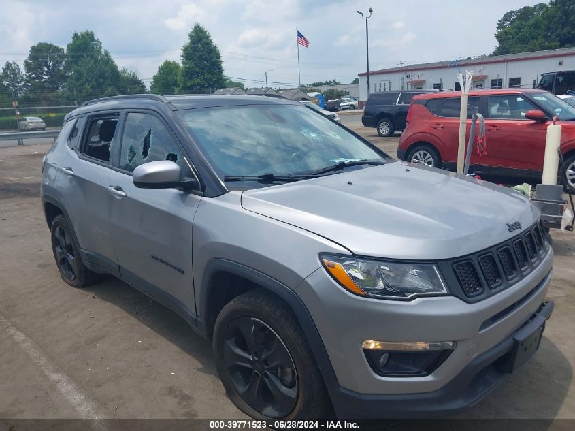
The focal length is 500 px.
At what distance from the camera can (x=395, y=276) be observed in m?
2.20

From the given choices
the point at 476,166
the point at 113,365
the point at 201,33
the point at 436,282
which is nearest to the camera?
the point at 436,282

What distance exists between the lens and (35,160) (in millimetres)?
16531

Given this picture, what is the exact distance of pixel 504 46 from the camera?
75.9 m

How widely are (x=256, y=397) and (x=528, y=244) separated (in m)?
1.69

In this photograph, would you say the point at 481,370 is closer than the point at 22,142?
Yes

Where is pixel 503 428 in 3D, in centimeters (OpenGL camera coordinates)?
(117, -115, -270)

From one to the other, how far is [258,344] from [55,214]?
3341 mm

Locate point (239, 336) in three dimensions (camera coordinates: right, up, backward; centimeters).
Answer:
(-27, -68, -281)

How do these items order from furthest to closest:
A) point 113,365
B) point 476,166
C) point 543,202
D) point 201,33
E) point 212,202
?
point 201,33
point 476,166
point 543,202
point 113,365
point 212,202

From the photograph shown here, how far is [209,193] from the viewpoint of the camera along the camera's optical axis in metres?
2.94

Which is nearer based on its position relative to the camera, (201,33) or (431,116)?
(431,116)

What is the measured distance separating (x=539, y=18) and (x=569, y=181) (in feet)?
242

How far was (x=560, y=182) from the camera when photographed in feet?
27.6

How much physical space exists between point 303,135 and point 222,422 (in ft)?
6.58

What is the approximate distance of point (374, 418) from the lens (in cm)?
227

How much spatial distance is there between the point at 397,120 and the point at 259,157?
1662cm

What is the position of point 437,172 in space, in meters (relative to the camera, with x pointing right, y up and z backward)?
(1.05, 0.30, -3.50)

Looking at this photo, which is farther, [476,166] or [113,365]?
[476,166]

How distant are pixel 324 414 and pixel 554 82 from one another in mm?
26119

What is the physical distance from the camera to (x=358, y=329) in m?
2.18

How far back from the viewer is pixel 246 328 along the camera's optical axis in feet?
8.83

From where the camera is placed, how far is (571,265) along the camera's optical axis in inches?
203
